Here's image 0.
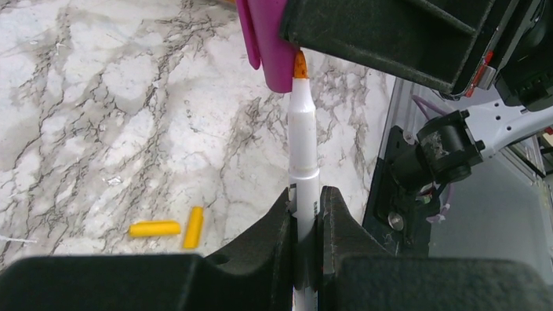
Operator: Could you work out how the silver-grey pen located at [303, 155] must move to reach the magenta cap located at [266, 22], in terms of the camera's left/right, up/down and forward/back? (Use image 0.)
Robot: Left 0.8 cm, up 3.3 cm, back 1.8 cm
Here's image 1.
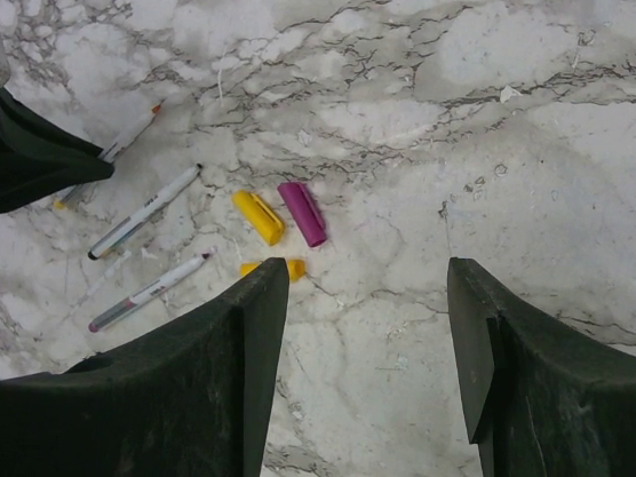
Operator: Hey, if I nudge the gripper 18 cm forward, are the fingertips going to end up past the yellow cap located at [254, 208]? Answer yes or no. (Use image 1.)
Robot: Yes
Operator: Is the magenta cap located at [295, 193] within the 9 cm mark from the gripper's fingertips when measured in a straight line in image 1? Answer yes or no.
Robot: No
